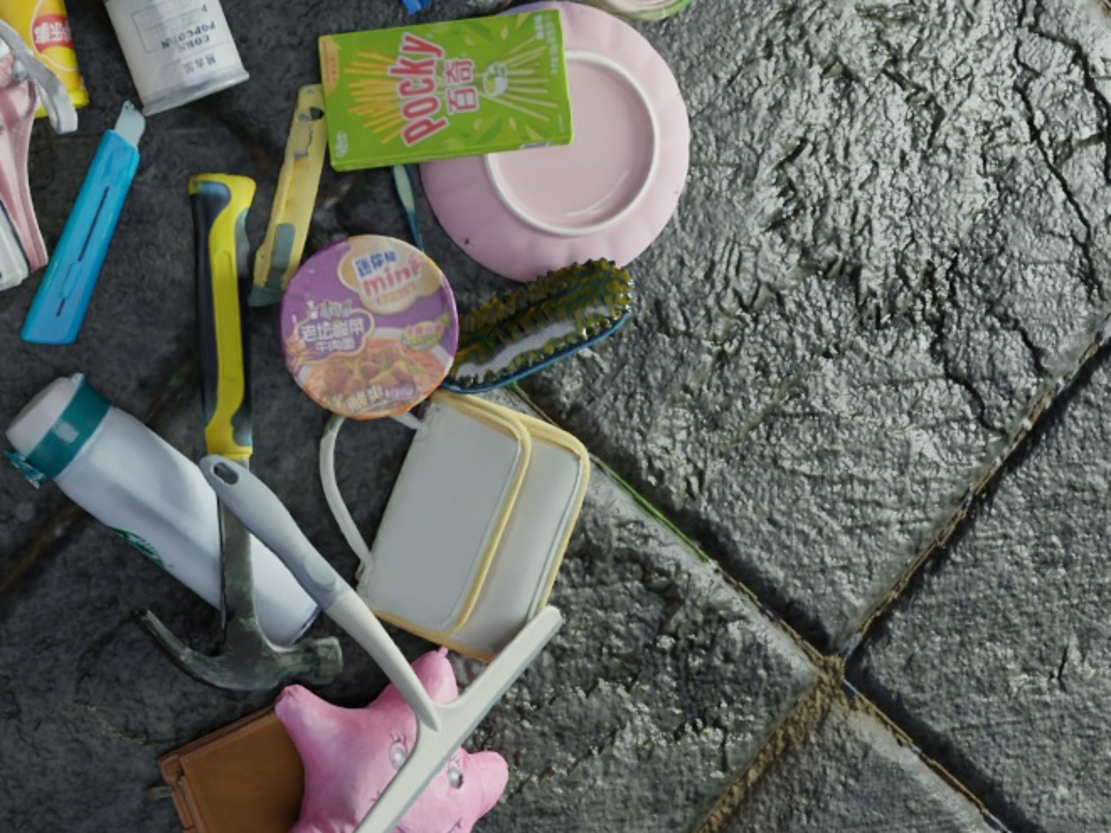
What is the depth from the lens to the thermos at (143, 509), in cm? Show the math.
Edges: (27, 403), (311, 627)
True span parallel to the image plane ≈ 23.1 cm
Span in the image = √((311 − 27)² + (627 − 403)²) = 362 px
Focal length ≈ 1540 px
Distance = focal length × true span / span in the image = 1540 × 23.1 / 362 = 98.3 cm
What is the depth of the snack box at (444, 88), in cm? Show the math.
Edges: (322, 103), (565, 72)
True span parallel to the image plane ≈ 15.7 cm
Span in the image = √((565 − 322)² + (103 − 72)²) = 245 px
Distance = focal length × true span / span in the image = 1540 × 15.7 / 245 = 98.7 cm
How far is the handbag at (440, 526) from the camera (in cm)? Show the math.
Edges: (319, 479), (590, 479)
True span parallel to the image plane ≈ 18.0 cm
Span in the image = 590 − 319 = 271 px
Distance = focal length × true span / span in the image = 1540 × 18.0 / 271 = 102.3 cm
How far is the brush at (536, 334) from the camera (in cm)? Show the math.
Edges: (441, 384), (631, 297)
True span parallel to the image plane ≈ 13.8 cm
Span in the image = √((631 − 441)² + (384 − 297)²) = 209 px
Distance = focal length × true span / span in the image = 1540 × 13.8 / 209 = 101.7 cm
